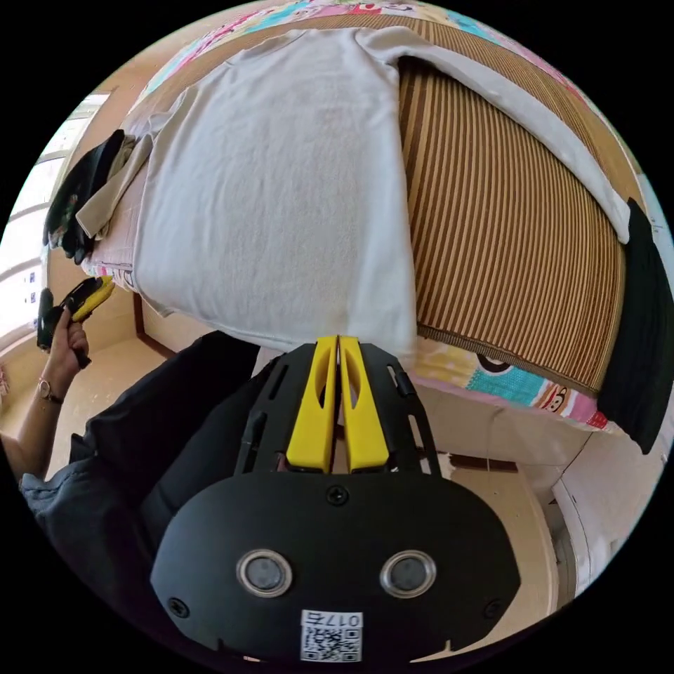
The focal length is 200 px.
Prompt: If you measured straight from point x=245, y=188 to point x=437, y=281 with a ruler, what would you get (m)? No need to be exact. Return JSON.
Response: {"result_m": 0.24}

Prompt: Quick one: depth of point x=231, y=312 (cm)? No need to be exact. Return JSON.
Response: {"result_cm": 23}

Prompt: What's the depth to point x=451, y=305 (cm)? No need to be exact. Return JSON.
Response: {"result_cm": 18}

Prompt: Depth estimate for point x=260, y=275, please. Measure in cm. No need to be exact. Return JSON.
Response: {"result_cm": 20}

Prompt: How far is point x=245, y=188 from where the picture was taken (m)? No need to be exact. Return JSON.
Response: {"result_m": 0.18}

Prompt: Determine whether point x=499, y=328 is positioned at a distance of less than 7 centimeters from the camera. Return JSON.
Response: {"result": false}

